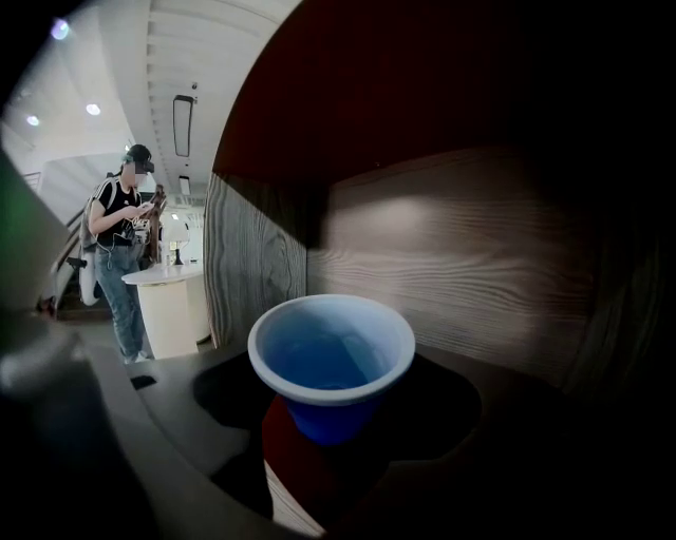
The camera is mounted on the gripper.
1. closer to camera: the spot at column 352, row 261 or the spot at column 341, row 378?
spot at column 341, row 378
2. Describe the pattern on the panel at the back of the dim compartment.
It has a wavy, mostly horizontal wood-grain pattern.
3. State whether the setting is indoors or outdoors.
The setting is indoors, with ceiling lights visible at the upper left.
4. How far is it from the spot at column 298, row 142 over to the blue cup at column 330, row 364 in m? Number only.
0.170
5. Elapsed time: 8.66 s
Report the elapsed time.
The elapsed time is 8.66 s.
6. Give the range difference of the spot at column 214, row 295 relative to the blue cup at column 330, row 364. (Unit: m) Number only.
0.053
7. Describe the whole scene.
A cup with a pale rim stands in a dim, wood-panelled space, with dark gripper parts around it. To the left, a bright indoor area is visible, where a person wearing a headset and a backpack stands beside a white table or counter. Much of the edge of the view is black.
